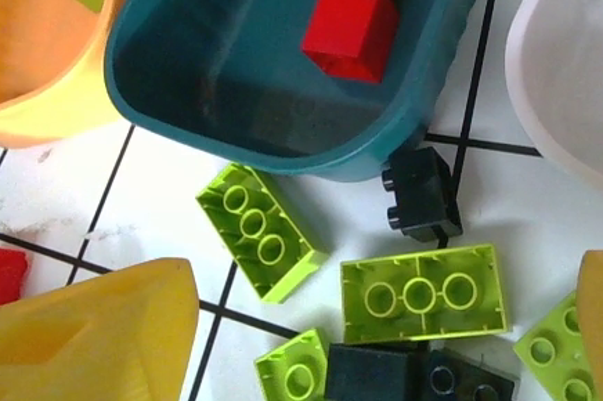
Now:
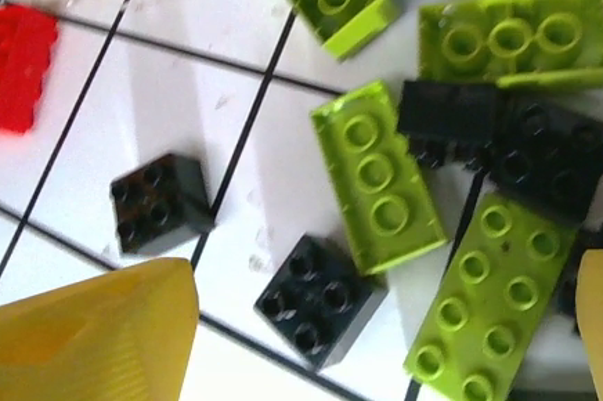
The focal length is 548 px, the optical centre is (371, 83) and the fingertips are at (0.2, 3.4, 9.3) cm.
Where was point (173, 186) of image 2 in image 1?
out of view
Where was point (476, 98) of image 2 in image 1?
[390, 369]
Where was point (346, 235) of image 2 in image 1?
out of view
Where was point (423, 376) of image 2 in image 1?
out of view
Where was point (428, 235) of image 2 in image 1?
out of view
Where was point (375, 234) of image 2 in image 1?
out of view
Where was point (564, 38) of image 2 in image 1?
[464, 296]
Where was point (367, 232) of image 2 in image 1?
out of view
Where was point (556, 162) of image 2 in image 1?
out of view
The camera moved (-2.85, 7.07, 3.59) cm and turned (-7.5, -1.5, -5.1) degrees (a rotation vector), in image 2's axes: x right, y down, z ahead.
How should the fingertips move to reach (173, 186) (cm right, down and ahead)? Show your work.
Match in image 1: out of view, so can't triangulate
Depth by eye ≈ 21.3 cm
Right of the camera = (x - centre x) * depth / focal length = (173 - 371) * 21.3 / 548 = -7.7 cm
Down from the camera = (y - centre y) * depth / focal length = (186 - 83) * 21.3 / 548 = 4.0 cm
From the fingertips = (right, down, depth) - fingertips = (-7.7, 4.0, 21.3) - (0.2, 3.4, 9.3) = (-7.9, 0.6, 12.0) cm
Between the fingers? no
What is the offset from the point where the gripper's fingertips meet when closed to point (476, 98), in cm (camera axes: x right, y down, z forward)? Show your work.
Match in image 1: (390, 369)
Lens distortion: small
Corrected for the turn = (390, 369) rotated by (7.5, 1.5, 5.1) degrees = (382, 284)
Shift in y = 284 - 98 = 186 px
Pixels from centre = 284 - 83 = 201 px
Depth = (focal length * move down - pixels from centre * move ahead) / shift = (548 * 7.07 - 201 * 3.59) / 186 = (3874.36 - 721.59) / 186 = 3152.77 / 186 = 17.0 cm
Right of the camera = (x - centre x) * depth / focal length = (476 - 371) * 17.0 / 548 = 3.3 cm
Down from the camera = (y - centre y) * depth / focal length = (98 - 83) * 17.0 / 548 = 0.5 cm
From the fingertips = (right, down, depth) - fingertips = (3.3, 0.5, 17.0) - (0.2, 3.4, 9.3) = (3.1, -2.9, 7.7) cm
Between the fingers? no
